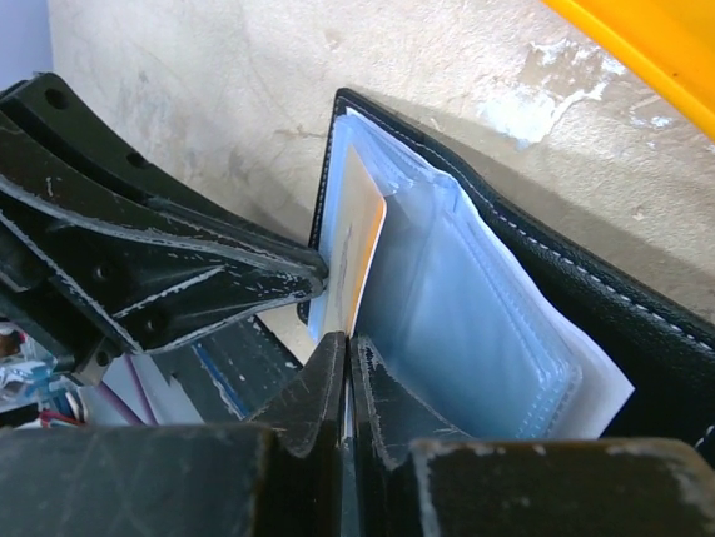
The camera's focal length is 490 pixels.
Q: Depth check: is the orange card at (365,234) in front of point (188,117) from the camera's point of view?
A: yes
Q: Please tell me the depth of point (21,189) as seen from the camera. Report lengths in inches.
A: That's 5.8 in.
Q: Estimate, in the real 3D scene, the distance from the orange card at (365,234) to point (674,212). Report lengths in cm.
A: They're about 7.9 cm apart.
